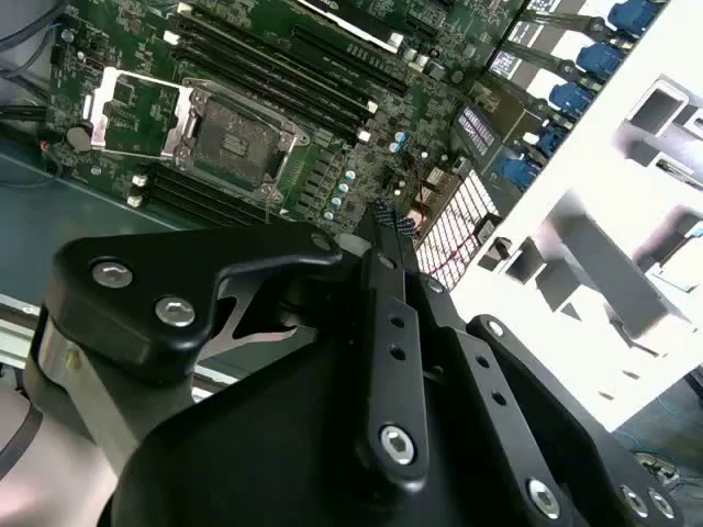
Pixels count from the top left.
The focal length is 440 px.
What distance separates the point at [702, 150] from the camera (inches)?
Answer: 13.7 in
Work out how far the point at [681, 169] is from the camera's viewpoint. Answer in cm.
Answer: 33.6 cm
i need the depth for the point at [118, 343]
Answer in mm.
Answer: 69 mm
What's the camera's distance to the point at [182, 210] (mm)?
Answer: 376 mm
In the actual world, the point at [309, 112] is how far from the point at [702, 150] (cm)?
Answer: 31.7 cm
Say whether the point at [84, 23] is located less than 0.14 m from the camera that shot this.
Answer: no
